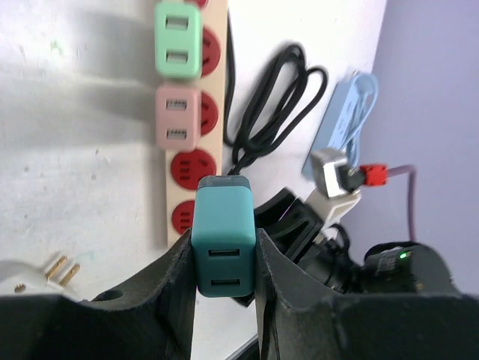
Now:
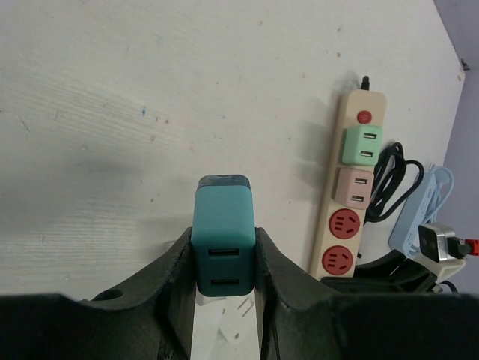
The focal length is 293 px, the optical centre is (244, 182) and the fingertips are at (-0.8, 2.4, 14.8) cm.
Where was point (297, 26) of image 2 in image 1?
out of view
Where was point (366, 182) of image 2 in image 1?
[186, 105]
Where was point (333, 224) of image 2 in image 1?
[177, 172]
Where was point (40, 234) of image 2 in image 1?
out of view
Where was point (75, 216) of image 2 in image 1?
out of view
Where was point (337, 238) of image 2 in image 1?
[186, 191]
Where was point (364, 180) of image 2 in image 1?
[181, 102]
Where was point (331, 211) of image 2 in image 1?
[169, 154]
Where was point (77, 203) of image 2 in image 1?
out of view
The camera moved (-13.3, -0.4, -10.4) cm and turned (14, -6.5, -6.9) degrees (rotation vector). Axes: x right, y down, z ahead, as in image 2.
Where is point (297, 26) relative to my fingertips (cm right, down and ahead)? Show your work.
Same point in image 1: out of view, so can't triangulate
Estimated depth: about 28.4 cm
Right of the camera = (x - centre x) * depth / focal length = (297 - 244) * 28.4 / 293 = 5.1 cm
Down from the camera = (y - centre y) * depth / focal length = (26 - 182) * 28.4 / 293 = -15.1 cm
From the fingertips = (right, down, depth) - fingertips = (5.1, -15.1, 28.4) - (-0.8, 2.4, 14.8) = (5.9, -17.5, 13.6) cm
Would the fingertips close on that exact spot? no
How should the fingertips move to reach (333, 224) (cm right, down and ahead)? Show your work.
Same point in image 1: (177, 172)
Lens distortion: small
Without the rotation = (177, 172) rotated by (-14, 6.5, 6.9) degrees = (208, 238)
Disparity in x = 208 - 333 = -125 px
Pixels from centre = 208 - 244 = -36 px
Depth = (focal length * move right - pixels from centre * move ahead) / disparity = (293 * (-13.3) - (-36) * (-10.4)) / (-125) = (-3896.9 - 374.4) / (-125) = -4271.3 / (-125) = 34.2 cm
Right of the camera = (x - centre x) * depth / focal length = (333 - 244) * 34.2 / 293 = 10.4 cm
Down from the camera = (y - centre y) * depth / focal length = (224 - 182) * 34.2 / 293 = 4.9 cm
From the fingertips = (right, down, depth) - fingertips = (10.4, 4.9, 34.2) - (-0.8, 2.4, 14.8) = (11.2, 2.5, 19.4) cm
Would the fingertips close on that exact spot? no
